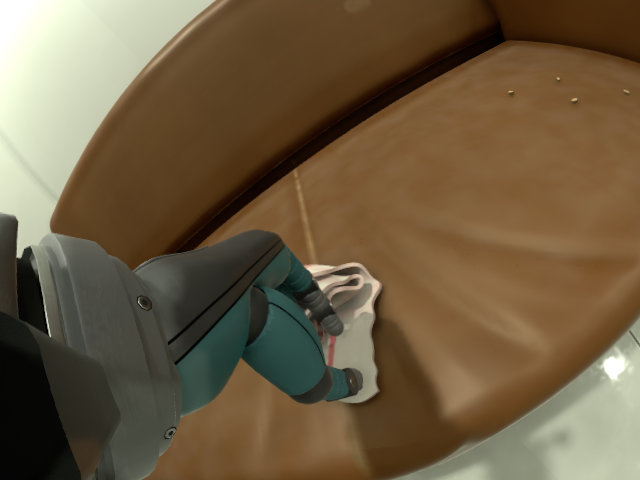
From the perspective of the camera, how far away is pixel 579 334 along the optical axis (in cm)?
10.4

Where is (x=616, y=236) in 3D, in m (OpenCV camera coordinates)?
(0.221, -0.003, 0.111)

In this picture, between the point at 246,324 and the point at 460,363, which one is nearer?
the point at 246,324

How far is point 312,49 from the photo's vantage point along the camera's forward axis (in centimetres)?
44.5

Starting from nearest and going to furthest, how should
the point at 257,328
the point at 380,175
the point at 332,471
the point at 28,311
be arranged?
1. the point at 28,311
2. the point at 257,328
3. the point at 332,471
4. the point at 380,175

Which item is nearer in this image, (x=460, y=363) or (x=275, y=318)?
(x=275, y=318)

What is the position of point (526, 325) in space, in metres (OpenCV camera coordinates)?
(0.136, 0.056, 0.134)

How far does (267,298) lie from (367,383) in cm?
12.7

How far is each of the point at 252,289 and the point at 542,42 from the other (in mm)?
723

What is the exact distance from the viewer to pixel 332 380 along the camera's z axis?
108 mm

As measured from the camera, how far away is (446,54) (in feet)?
1.512

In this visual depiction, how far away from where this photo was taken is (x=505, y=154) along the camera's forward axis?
0.760ft

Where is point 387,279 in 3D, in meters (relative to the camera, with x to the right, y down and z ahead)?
(0.060, 0.035, 0.230)

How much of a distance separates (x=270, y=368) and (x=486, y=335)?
0.149 metres

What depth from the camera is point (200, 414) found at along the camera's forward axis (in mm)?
244

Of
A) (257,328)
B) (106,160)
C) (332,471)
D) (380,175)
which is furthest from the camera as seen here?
(106,160)

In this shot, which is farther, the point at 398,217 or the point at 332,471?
the point at 398,217

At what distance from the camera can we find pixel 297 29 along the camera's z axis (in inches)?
16.62

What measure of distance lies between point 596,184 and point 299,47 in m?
0.533

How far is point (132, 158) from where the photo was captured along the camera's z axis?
515mm

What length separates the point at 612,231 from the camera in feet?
0.378

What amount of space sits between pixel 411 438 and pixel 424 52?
642mm

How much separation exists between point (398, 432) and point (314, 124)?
1.749 ft
